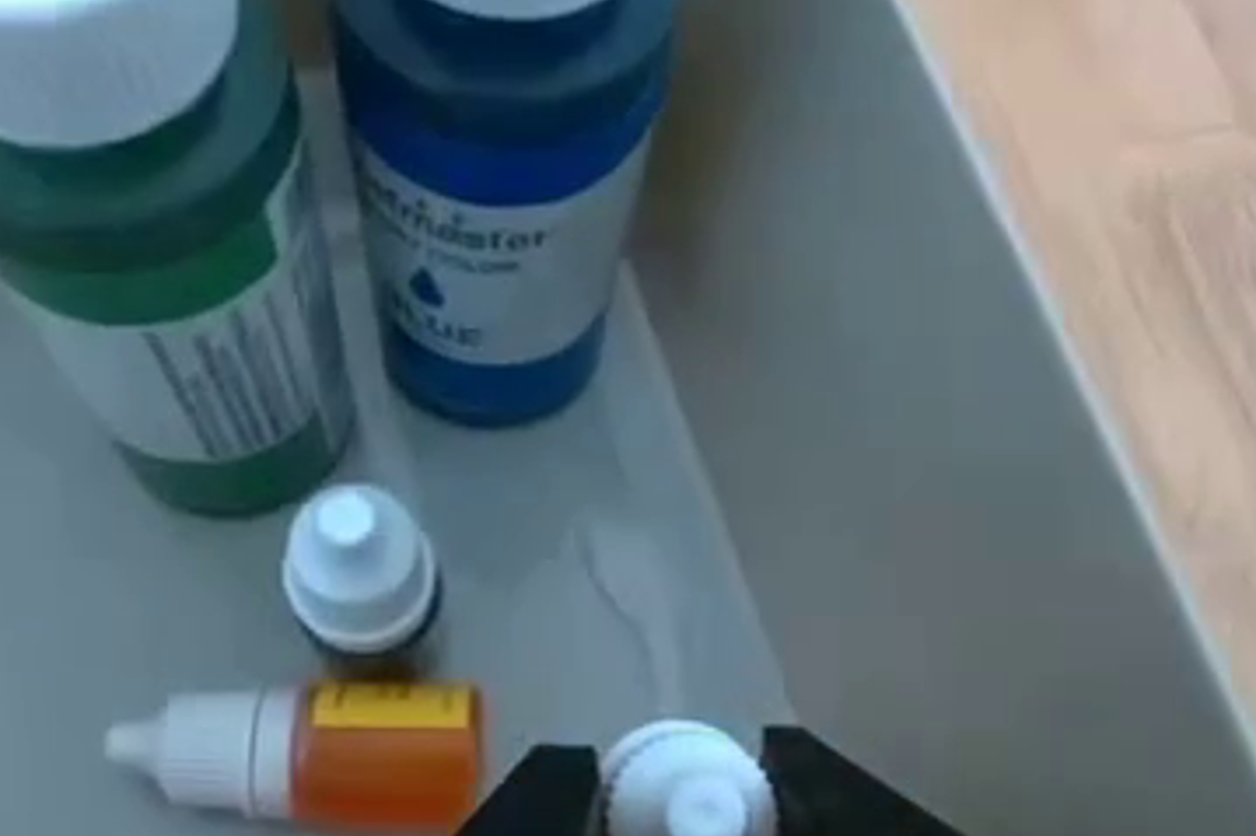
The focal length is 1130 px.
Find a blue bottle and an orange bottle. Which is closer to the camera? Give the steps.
Blue bottle: at (502, 36), depth ≈ 9.7 cm
Orange bottle: at (337, 753), depth ≈ 14.1 cm
Depths: 9.7 < 14.1
Answer: blue bottle
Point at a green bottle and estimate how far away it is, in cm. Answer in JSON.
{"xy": [96, 96], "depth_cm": 8.0}
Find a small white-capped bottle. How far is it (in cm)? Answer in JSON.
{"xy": [687, 785], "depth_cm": 9.0}
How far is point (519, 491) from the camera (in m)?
0.171
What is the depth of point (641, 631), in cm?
16.7
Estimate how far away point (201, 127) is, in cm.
9.3
